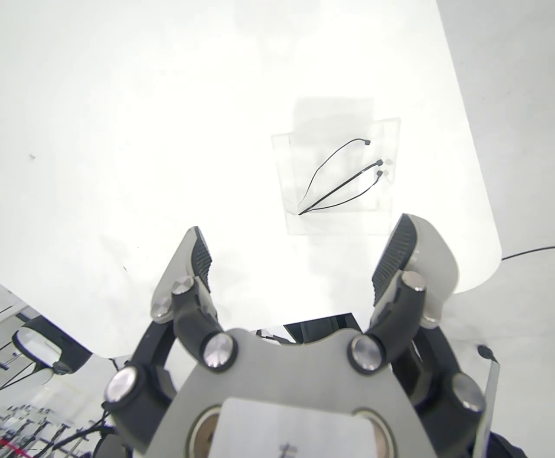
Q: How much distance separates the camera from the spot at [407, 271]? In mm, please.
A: 78
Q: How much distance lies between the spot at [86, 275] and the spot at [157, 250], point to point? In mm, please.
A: 219
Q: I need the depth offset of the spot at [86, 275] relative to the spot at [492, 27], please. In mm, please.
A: -204
